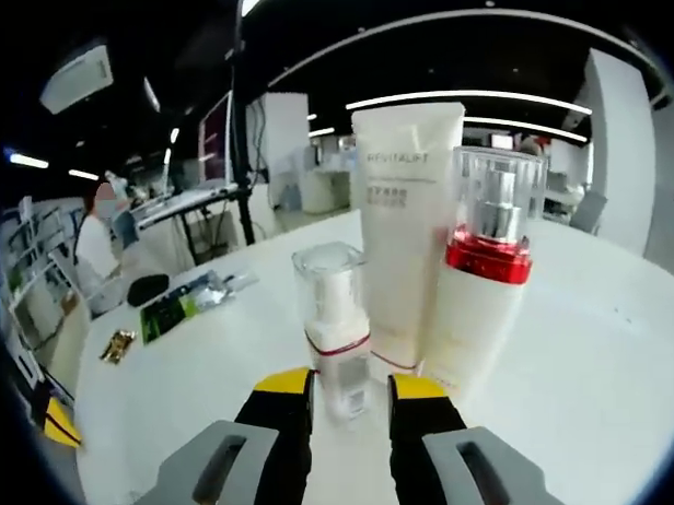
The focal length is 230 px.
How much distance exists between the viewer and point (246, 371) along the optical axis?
7.06 inches

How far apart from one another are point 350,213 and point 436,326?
573mm

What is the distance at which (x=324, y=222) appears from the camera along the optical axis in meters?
0.59

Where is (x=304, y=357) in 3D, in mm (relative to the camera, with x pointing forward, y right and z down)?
(193, -30, 95)

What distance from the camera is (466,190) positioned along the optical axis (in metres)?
0.08

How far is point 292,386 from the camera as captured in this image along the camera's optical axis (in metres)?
0.08

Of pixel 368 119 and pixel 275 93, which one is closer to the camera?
pixel 368 119

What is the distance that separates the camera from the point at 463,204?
0.278 feet

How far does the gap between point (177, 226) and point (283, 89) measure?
3494 mm

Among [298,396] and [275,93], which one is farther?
[275,93]

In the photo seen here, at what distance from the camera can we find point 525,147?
2.62 metres

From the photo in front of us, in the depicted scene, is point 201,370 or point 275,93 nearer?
point 201,370

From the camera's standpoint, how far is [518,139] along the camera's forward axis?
9.436 feet

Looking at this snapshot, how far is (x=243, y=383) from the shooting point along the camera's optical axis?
0.17 m

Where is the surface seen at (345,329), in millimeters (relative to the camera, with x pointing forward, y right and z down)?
(96, 3, 33)

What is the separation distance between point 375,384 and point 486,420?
0.09 meters

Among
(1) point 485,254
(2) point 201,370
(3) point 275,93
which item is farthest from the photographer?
(3) point 275,93

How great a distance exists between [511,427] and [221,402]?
228mm

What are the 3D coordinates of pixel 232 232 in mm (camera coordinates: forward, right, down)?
(1771, -860, -175)

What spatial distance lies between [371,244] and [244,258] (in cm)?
36.1

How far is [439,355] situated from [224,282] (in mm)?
328

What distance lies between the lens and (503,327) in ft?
0.25

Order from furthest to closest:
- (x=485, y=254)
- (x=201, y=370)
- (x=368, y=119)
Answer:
1. (x=201, y=370)
2. (x=368, y=119)
3. (x=485, y=254)
